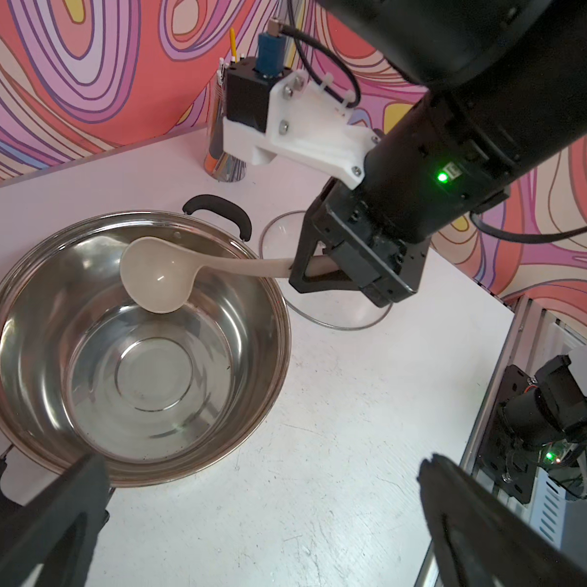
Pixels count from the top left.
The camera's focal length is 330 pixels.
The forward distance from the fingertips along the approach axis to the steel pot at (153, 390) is two hundred twenty-five millimetres.
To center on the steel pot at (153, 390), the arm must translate left.
